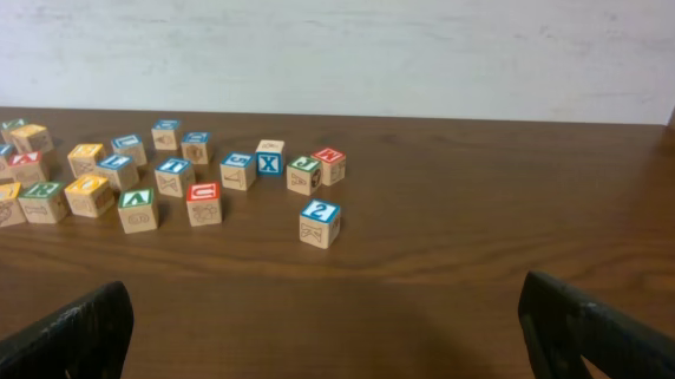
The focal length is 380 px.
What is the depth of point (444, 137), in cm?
56.1
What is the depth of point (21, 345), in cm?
6.5
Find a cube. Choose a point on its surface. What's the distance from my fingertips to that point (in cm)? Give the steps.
Where the fingertips would meet: pixel (316, 313), depth ≈ 9.5 cm
Cube: pixel (322, 214), depth ≈ 34.6 cm
Forward = object depth - fingertip depth = 34.6 - 9.5 = 25.1 cm
Right of the fingertips ≈ 0.5 cm
Down from the fingertips ≈ 0.3 cm
Distance = √(forward² + right² + down²) = √(25.1² + 0.5² + 0.3²) = 25.1 cm
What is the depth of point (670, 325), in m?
0.29
